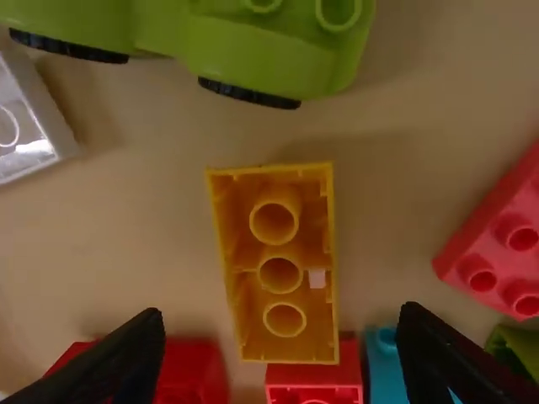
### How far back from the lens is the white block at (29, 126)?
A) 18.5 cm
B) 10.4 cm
B) 10.4 cm

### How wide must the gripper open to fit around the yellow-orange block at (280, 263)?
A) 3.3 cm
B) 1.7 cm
A) 3.3 cm

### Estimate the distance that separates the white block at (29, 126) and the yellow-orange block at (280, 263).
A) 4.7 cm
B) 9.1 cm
B) 9.1 cm

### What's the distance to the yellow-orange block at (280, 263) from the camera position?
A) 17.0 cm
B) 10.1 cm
B) 10.1 cm

